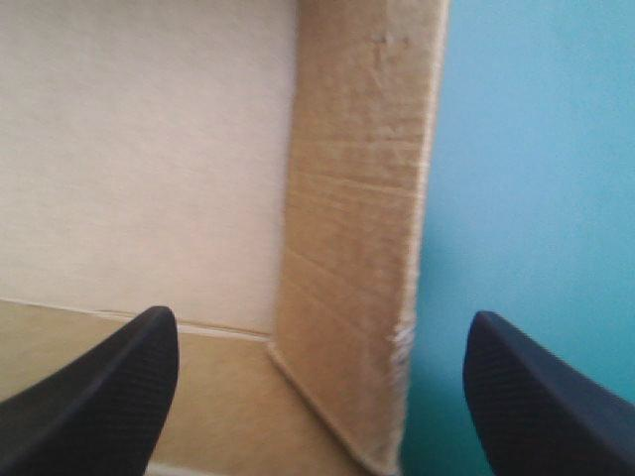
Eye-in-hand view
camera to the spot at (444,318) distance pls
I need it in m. 0.246 m
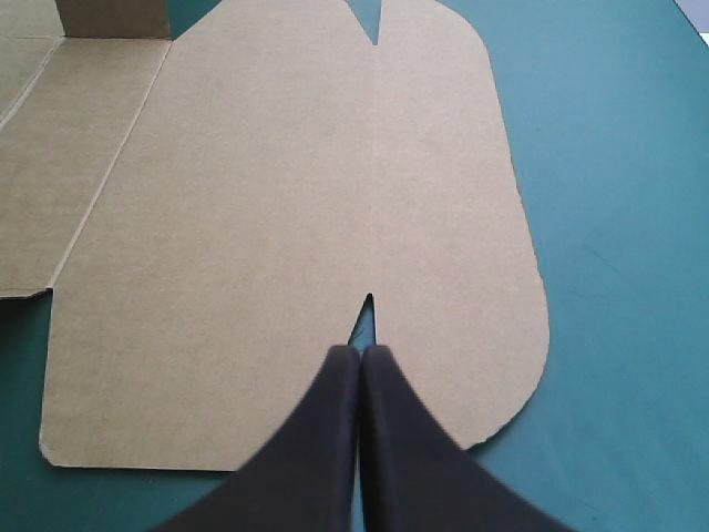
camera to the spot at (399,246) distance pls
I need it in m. 0.340 m
